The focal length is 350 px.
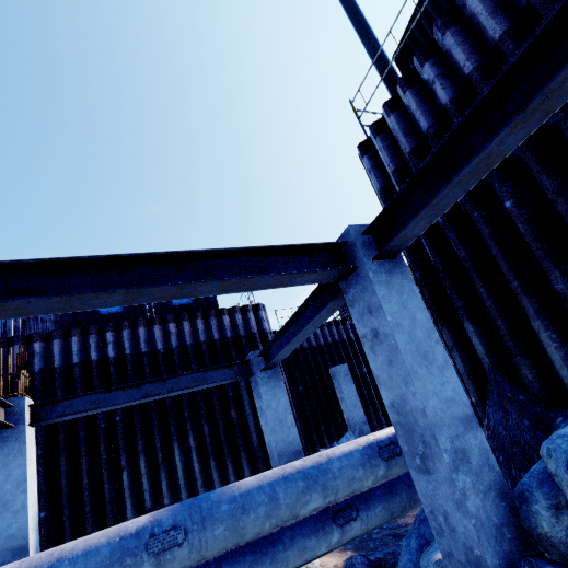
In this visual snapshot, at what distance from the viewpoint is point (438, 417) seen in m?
3.38

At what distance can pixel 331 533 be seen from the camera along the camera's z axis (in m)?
4.88

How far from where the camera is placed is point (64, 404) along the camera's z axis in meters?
6.95

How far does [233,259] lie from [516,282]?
13.0ft

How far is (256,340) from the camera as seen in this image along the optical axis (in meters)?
13.6

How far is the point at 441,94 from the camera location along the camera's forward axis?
18.8 ft

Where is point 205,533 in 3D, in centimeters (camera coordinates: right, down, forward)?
(-91, 291, 396)

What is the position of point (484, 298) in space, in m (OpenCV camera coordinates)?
(3.11, 0.23, 5.31)

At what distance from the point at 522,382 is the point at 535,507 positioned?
2403 millimetres

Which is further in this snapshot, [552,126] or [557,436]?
[552,126]

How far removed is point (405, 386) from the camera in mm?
3600

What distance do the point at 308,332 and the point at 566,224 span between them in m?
3.96

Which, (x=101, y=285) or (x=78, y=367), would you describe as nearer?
(x=101, y=285)

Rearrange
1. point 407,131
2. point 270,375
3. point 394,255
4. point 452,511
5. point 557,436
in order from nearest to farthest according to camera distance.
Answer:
1. point 557,436
2. point 452,511
3. point 394,255
4. point 407,131
5. point 270,375

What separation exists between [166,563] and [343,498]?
7.84 ft

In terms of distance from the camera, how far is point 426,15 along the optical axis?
26.0ft

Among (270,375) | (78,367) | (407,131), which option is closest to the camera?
(407,131)

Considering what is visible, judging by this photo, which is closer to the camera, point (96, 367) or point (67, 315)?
point (96, 367)

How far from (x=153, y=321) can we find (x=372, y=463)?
986cm

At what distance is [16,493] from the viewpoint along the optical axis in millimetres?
5892

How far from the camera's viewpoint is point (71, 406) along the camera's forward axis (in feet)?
22.8

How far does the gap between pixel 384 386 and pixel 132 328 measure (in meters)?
10.8

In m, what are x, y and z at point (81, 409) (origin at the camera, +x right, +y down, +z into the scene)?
(-4.00, 2.52, 6.99)
